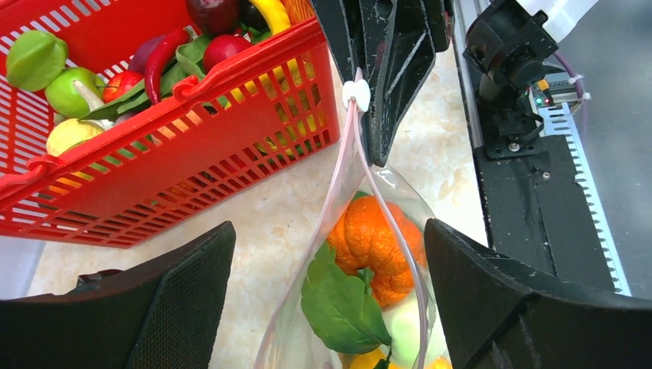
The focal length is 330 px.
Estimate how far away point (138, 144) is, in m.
0.345
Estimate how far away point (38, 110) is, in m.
0.501
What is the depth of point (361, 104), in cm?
16.4
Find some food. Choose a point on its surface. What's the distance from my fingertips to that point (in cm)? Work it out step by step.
Where the fingertips would meet: pixel (331, 228), depth ≈ 14.9 cm
Food: pixel (37, 55), depth ≈ 44.3 cm
Ahead = object depth − fingertip depth = 44.3 − 14.9 = 29.4 cm
Right of the fingertips ≈ -39.6 cm
Down from the fingertips ≈ -19.3 cm
Distance = √(ahead² + right² + down²) = √(29.4² + (-39.6)² + (-19.3)²) = 53.0 cm
